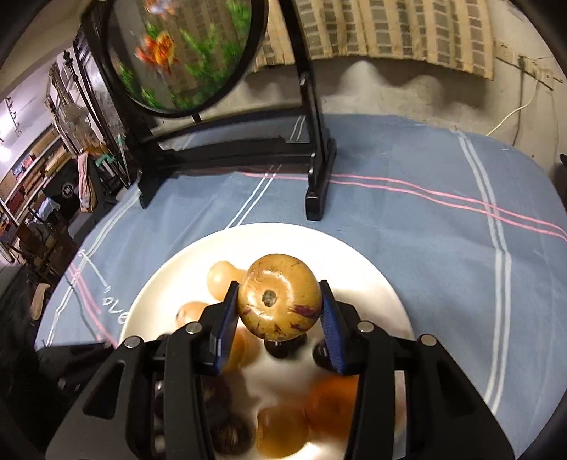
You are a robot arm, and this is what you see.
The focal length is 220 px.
[request] Is the tan fruit's width under 1 inch?
[reply] Nope.
[request] From where this photo was taken, how far away is the tan fruit?
[reply] ~3.7 inches.
